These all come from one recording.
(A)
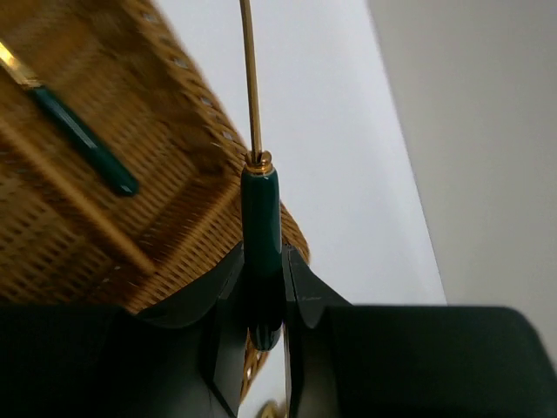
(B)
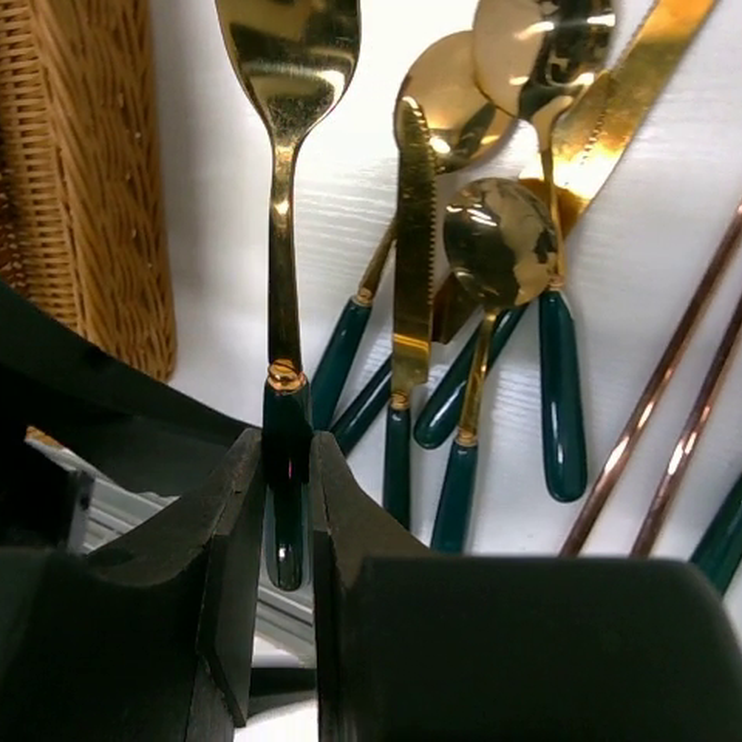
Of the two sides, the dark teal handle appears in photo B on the right.
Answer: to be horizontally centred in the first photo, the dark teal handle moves right.
